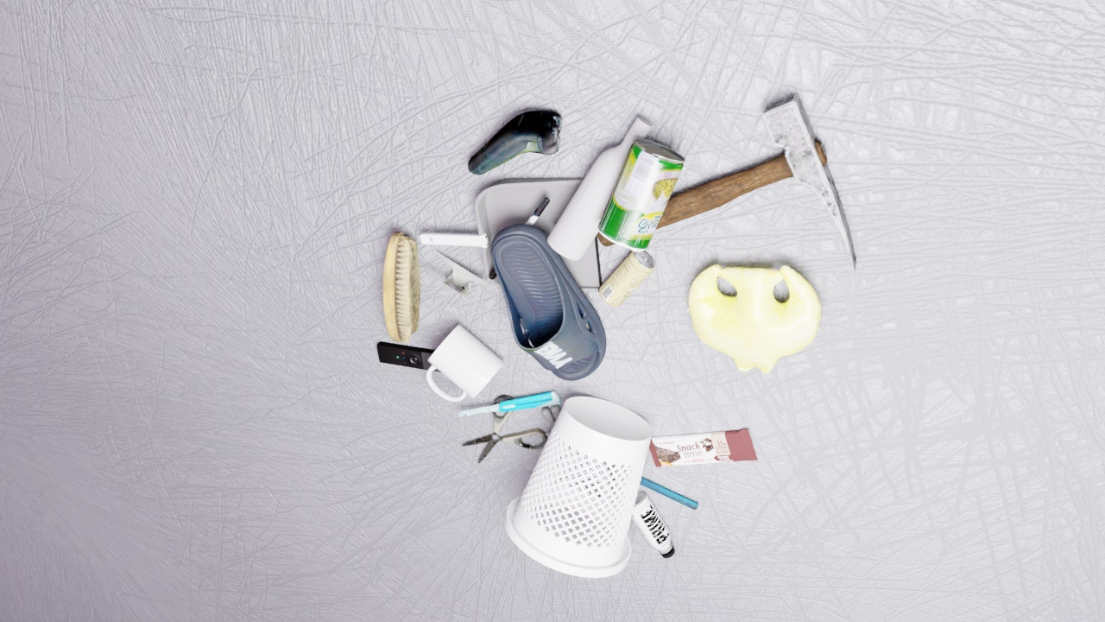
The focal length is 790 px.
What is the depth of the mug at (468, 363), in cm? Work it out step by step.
Edge pixels: (483, 342), (438, 395)
Physical size ≈ 10.7 cm
Size in the image = √((483 - 438)² + (395 - 342)²) = 70 px
Distance = focal length × physical size / size in the image = 790 × 10.7 / 70 = 120.8 cm
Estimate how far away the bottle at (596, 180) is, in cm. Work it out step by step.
Edge pixels: (644, 118), (560, 256)
Physical size ≈ 20.3 cm
Size in the image = √((644 - 560)² + (256 - 118)²) = 162 px
Distance = focal length × physical size / size in the image = 790 × 20.3 / 162 = 99.0 cm
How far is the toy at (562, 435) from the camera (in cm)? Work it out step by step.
Edge pixels: (567, 401), (543, 462)
Physical size ≈ 10.3 cm
Size in the image = √((567 - 543)² + (462 - 401)²) = 66 px
Distance = focal length × physical size / size in the image = 790 × 10.3 / 66 = 123.3 cm
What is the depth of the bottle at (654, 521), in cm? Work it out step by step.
Edge pixels: (637, 495), (673, 555)
Physical size ≈ 11.0 cm
Size in the image = √((673 - 637)² + (555 - 495)²) = 70 px
Distance = focal length × physical size / size in the image = 790 × 11.0 / 70 = 124.1 cm
